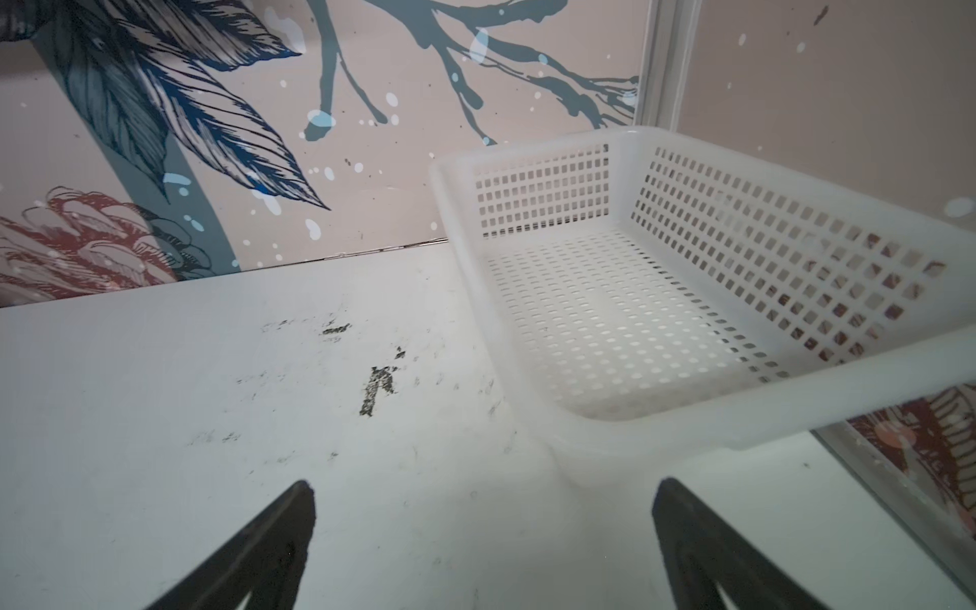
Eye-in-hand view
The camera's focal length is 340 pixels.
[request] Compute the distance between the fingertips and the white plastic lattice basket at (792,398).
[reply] around 11.0 centimetres
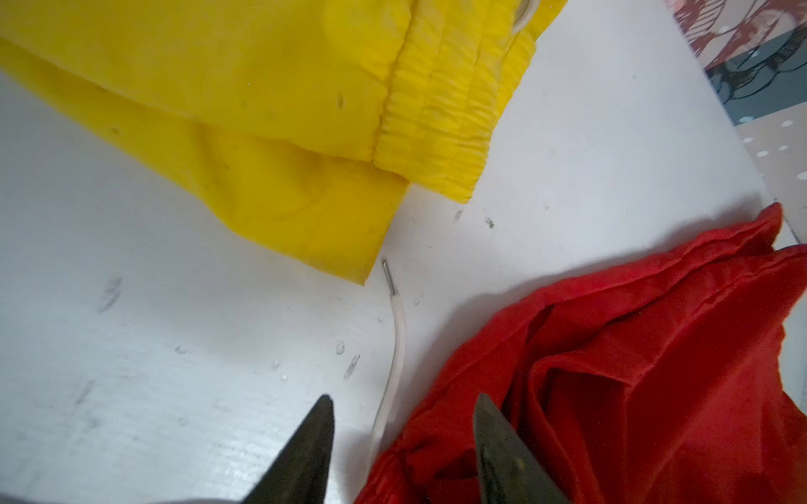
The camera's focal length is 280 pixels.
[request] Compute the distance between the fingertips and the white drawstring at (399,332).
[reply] around 5.7 centimetres
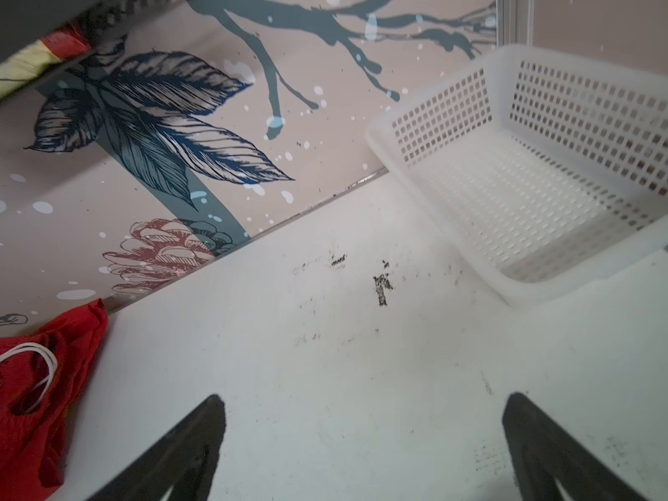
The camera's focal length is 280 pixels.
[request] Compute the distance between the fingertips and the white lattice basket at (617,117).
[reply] around 40.8 centimetres
